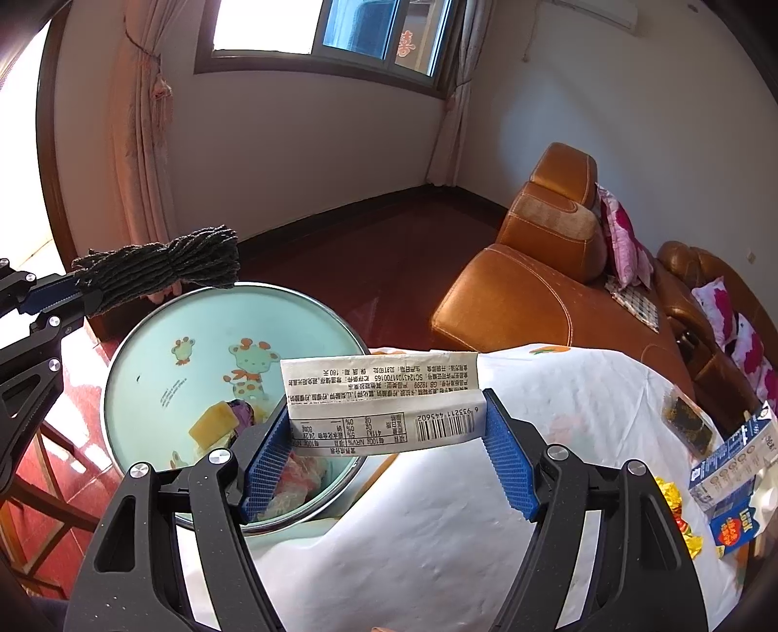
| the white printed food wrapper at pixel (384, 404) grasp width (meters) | 0.035 |
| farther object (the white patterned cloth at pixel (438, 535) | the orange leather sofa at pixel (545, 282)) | orange leather sofa |
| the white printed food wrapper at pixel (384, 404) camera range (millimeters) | 99 |
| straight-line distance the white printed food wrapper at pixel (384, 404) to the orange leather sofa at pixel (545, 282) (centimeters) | 89.9 |
